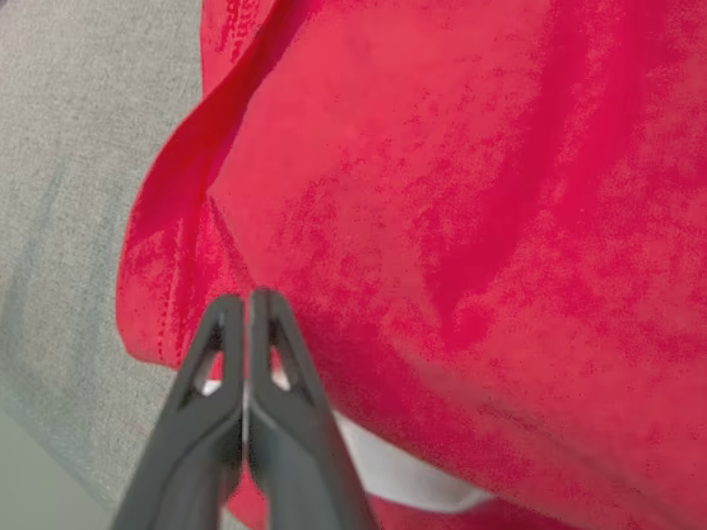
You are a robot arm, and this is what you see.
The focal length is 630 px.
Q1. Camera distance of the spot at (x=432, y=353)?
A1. It's 94 millimetres away.

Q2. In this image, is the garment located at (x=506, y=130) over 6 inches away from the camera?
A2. No

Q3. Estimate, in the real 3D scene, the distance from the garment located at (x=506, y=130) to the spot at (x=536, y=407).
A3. Around 41 millimetres, point to point.

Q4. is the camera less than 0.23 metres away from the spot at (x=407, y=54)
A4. Yes

